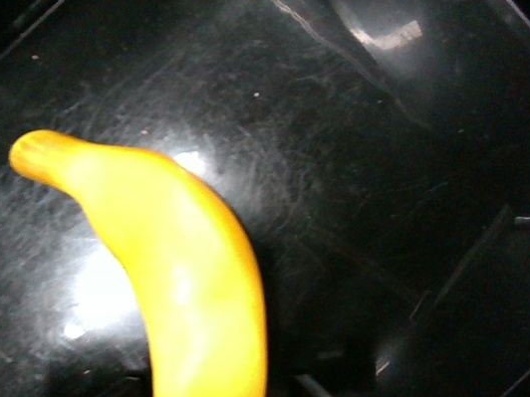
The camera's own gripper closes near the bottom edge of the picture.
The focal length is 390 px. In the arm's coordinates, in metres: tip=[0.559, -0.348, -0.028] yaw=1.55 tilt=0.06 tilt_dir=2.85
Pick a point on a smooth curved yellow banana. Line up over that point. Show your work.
Smooth curved yellow banana: at (182, 248)
Where the gripper would land: (219, 380)
Offset right in the image ~ -0.006 m
Offset up in the image ~ 0.061 m
Image right, in the arm's axes = (cos(yaw), sin(yaw)) = (cos(1.55), sin(1.55)) = (0.021, 1.000)
Image up, in the arm's axes = (-sin(yaw), cos(yaw)) = (-1.000, 0.021)
Move = offset right * image right + offset up * image up = -0.006 * (0.021, 1.000) + 0.061 * (-1.000, 0.021) = (-0.061, -0.005) m
New position = tip + move = (0.559, -0.348) + (-0.061, -0.005) = (0.498, -0.353) m
Distance to move = sqrt((-0.061)**2 + (-0.005)**2) = 0.061 m
Lined up before moving (within 0.02 m)? 0.061 >= 0.02, so no
